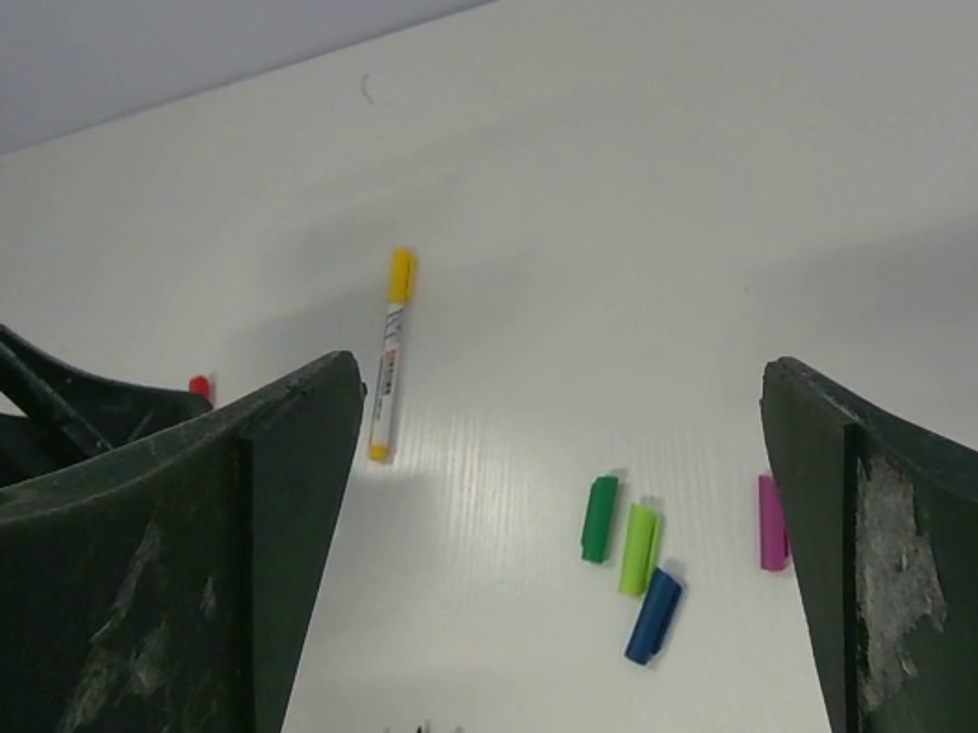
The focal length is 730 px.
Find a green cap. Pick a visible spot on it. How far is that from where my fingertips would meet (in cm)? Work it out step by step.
Where the fingertips would meet: at (574, 365), depth ≈ 14.9 cm
Green cap: at (602, 500), depth ≈ 36.2 cm
Forward = object depth − fingertip depth = 36.2 − 14.9 = 21.3 cm
Right of the fingertips ≈ 0.9 cm
Down from the fingertips ≈ 9.1 cm
Straight-line distance = √(forward² + right² + down²) = √(21.3² + 0.9² + 9.1²) = 23.2 cm
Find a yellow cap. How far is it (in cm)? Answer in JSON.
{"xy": [403, 264], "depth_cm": 47.9}
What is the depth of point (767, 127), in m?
0.440
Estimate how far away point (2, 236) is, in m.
0.672
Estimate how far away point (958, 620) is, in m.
0.070
